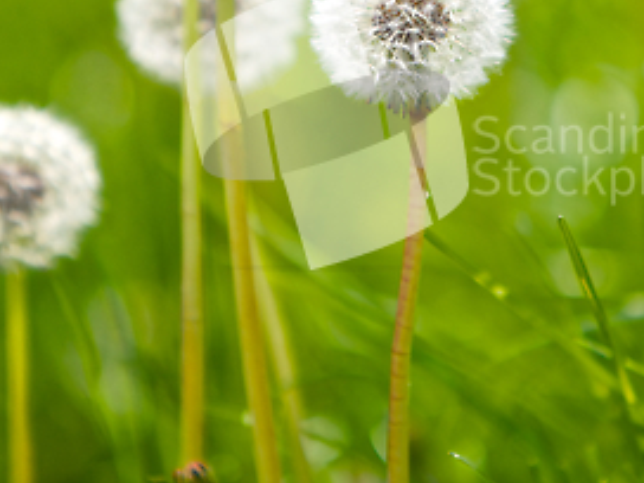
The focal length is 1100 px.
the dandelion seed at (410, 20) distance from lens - 23.4 cm.
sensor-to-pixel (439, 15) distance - 23.6 cm.
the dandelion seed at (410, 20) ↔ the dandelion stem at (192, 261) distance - 8.8 cm.
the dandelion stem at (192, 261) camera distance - 27.2 cm.
